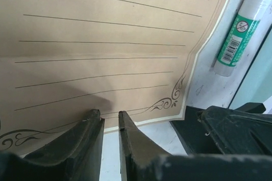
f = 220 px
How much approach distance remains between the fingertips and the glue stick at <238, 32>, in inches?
About 3.4 inches, forward only.

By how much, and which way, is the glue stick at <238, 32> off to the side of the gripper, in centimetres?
From here, 11.4 centimetres to the right.

